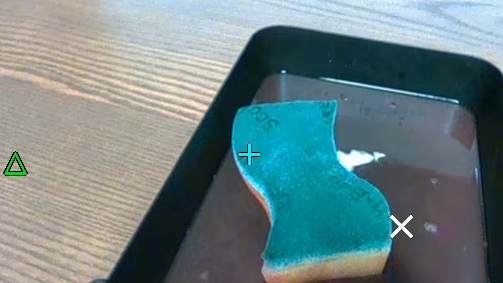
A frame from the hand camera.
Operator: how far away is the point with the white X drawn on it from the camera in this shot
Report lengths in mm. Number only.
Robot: 250
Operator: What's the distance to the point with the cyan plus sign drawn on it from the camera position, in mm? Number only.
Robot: 258
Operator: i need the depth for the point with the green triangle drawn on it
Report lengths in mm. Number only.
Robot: 304
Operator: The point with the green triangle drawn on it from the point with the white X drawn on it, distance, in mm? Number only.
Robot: 257
